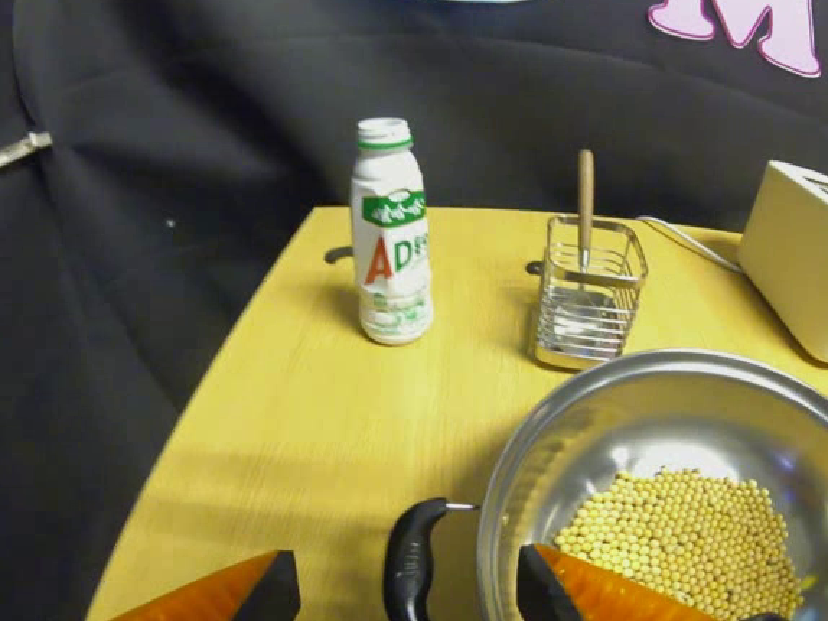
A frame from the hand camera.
How far is the pot from me, looking through this camera?
(a) 25.8 cm
(b) 16.9 cm
(a)
Edge to edge, how wide is the bottle?
(a) 2.4 cm
(b) 5.2 cm
(b)
